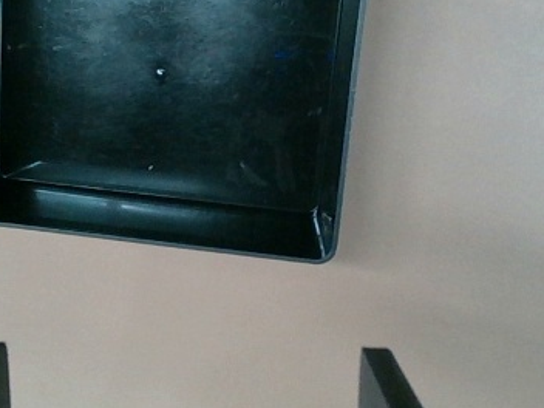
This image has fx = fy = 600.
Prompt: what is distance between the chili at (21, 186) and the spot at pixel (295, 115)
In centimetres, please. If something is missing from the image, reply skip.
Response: skip

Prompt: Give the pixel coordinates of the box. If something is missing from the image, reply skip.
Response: (164, 88)

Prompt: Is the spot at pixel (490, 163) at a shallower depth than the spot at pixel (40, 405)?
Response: Yes

